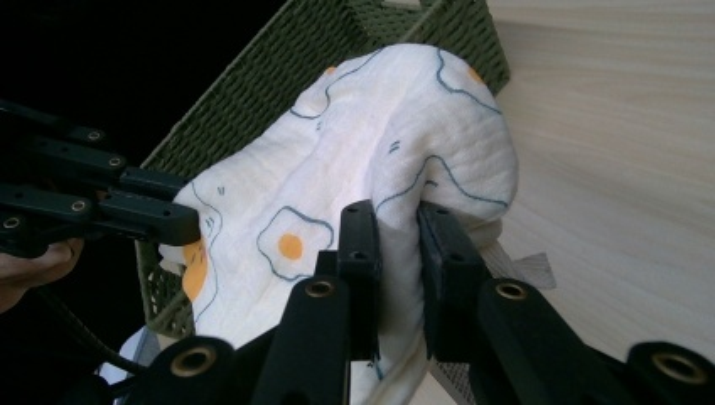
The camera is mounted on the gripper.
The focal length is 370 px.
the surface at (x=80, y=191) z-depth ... 7.4 inches
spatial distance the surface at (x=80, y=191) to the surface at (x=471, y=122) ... 7.8 inches
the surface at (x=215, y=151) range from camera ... 19.6 inches
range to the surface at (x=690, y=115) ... 10.2 inches
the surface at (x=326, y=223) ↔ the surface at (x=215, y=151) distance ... 16.9 inches
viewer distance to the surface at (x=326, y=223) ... 4.7 inches
